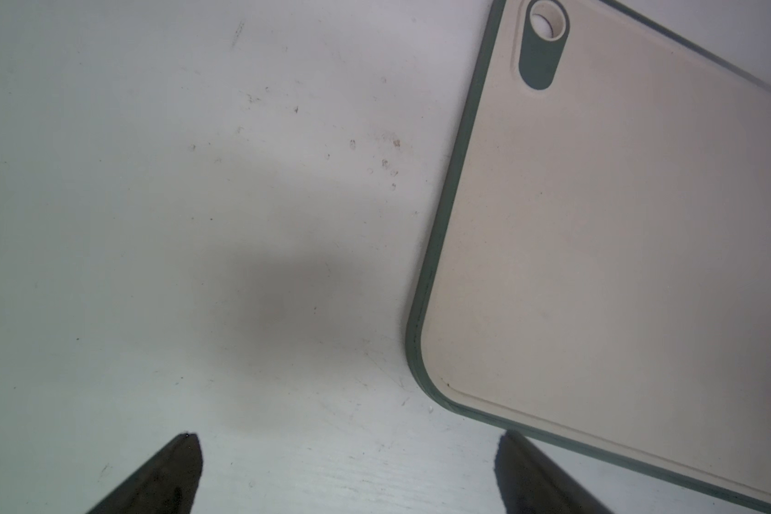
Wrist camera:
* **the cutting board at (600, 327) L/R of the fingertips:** right
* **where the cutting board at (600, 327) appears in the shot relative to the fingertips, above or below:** above
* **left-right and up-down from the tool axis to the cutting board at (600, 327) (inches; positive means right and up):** 6, -1
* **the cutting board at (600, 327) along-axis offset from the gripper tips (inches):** 4
